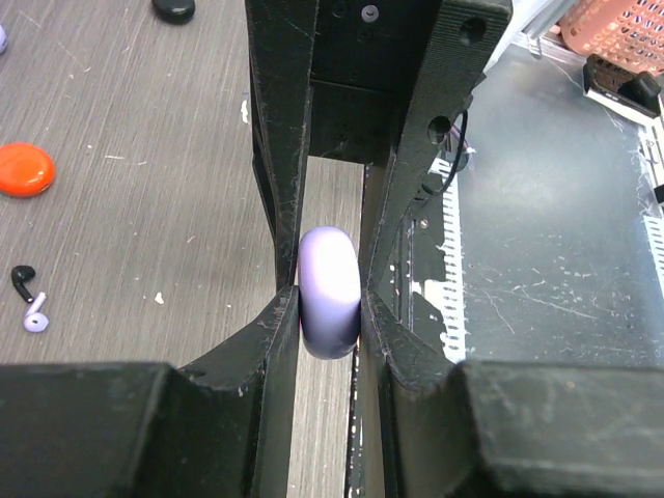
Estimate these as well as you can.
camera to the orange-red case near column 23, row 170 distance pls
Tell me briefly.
The camera is separated from the orange-red case near column 23, row 170 by 35.3cm.
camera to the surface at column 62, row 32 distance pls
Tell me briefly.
The camera is separated from the surface at column 62, row 32 by 43.3cm.
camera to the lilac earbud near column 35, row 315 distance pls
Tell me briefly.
The camera is separated from the lilac earbud near column 35, row 315 by 32.5cm.
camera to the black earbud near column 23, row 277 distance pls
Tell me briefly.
The camera is separated from the black earbud near column 23, row 277 by 33.5cm.
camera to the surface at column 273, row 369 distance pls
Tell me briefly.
The camera is separated from the surface at column 273, row 369 by 8.4cm.
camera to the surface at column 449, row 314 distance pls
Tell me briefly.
The camera is separated from the surface at column 449, row 314 by 45.6cm.
